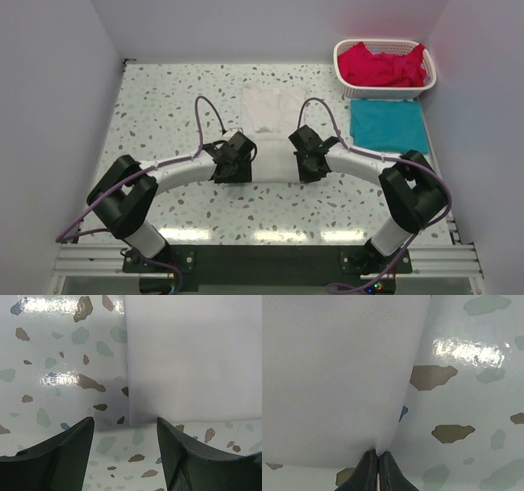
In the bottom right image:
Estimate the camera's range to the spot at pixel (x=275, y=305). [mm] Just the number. 117
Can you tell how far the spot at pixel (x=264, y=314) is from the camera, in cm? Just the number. 11.9
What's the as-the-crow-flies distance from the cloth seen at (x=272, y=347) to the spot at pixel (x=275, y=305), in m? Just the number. 0.016
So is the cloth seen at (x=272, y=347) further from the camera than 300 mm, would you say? No.
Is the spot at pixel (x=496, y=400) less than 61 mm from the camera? No.
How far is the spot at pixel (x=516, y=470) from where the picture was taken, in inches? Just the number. 6.1
